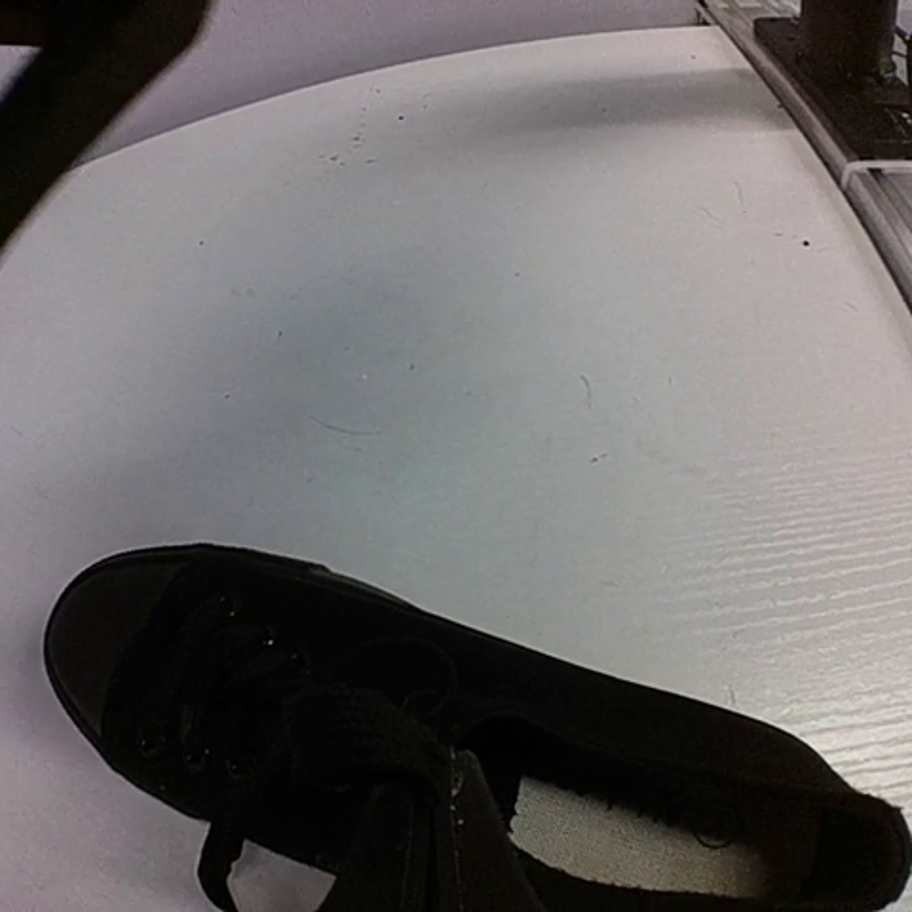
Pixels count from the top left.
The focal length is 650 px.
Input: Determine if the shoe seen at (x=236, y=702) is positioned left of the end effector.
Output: Yes.
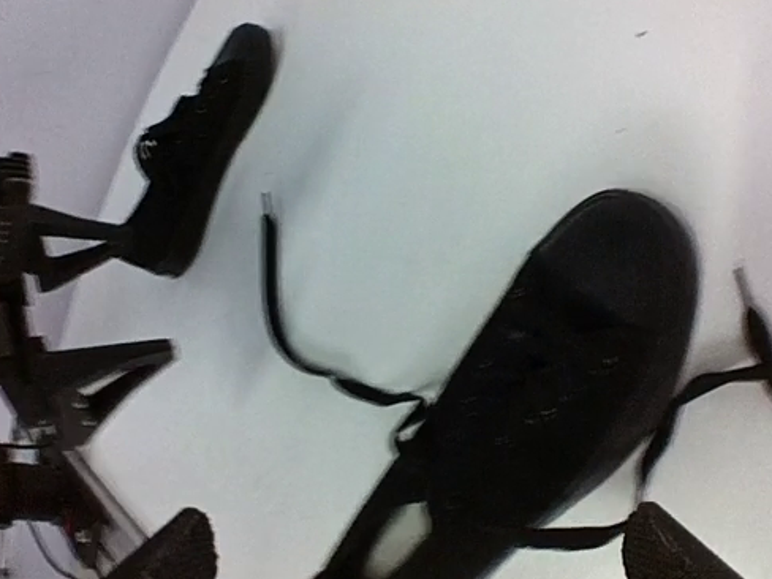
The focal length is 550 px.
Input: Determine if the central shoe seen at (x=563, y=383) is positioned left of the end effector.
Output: No.
